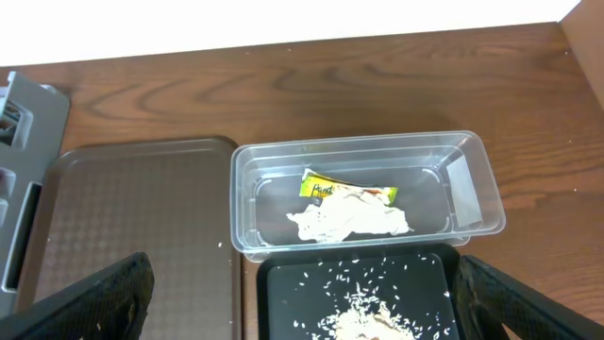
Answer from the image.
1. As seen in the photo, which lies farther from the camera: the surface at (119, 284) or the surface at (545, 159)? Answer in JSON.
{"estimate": "surface at (545, 159)"}
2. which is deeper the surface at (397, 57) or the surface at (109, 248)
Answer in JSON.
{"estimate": "surface at (397, 57)"}
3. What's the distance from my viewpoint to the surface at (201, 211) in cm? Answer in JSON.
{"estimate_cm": 46.1}
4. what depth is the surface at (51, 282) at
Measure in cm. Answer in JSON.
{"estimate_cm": 42.6}
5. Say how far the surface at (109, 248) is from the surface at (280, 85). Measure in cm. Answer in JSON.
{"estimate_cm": 37.3}
